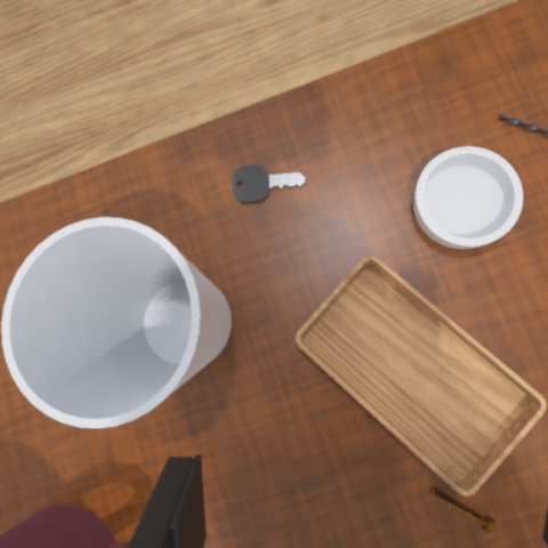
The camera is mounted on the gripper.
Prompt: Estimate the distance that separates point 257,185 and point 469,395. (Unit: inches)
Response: 6.2 inches

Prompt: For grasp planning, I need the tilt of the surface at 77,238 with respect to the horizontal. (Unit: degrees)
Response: 81 degrees

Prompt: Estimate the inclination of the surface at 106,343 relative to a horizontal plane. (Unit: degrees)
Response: 82 degrees

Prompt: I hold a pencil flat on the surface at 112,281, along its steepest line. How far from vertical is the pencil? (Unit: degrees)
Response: 8 degrees

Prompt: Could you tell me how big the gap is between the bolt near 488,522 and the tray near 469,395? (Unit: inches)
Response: 0.2 inches

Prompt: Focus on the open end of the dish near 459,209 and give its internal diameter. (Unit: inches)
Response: 1.8 inches

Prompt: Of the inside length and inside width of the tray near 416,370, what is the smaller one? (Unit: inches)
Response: 2.2 inches

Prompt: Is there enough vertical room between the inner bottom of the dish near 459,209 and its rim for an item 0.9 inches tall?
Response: No

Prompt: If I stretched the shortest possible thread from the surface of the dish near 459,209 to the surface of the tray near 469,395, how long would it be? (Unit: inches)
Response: 1.1 inches

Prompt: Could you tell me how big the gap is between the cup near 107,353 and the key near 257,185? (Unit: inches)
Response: 1.9 inches

